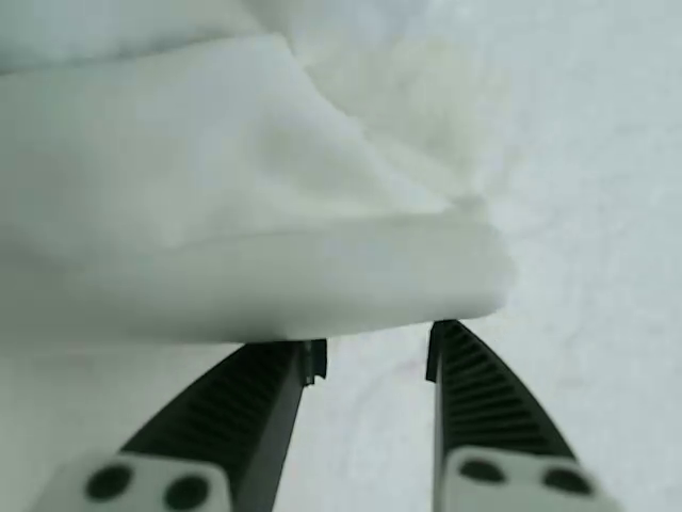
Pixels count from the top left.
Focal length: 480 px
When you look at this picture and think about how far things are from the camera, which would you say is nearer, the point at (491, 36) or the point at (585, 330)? The point at (491, 36).
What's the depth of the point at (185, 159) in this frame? ~0.128 metres.
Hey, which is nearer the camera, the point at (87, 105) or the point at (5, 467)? The point at (87, 105).
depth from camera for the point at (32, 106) ~0.122 metres.
